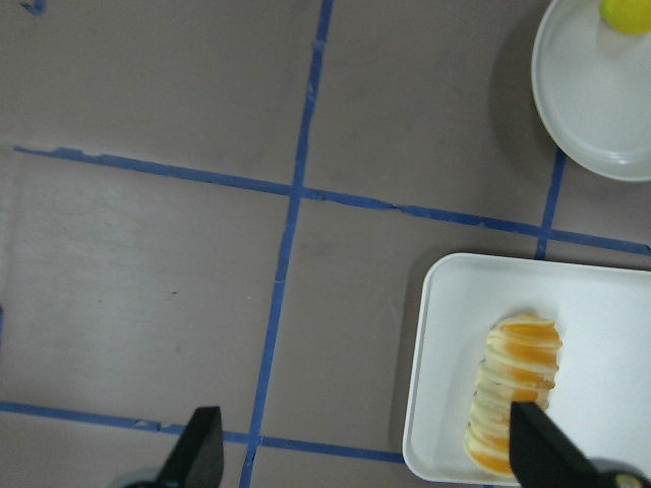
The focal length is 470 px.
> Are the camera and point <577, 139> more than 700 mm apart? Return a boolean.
False
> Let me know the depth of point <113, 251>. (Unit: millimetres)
Maybe 426 mm.
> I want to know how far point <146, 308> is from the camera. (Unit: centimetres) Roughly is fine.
About 43 cm.
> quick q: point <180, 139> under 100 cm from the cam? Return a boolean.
True
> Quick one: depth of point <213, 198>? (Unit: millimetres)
That's 427 mm.
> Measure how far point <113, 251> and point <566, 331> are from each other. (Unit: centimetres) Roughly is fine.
About 43 cm.
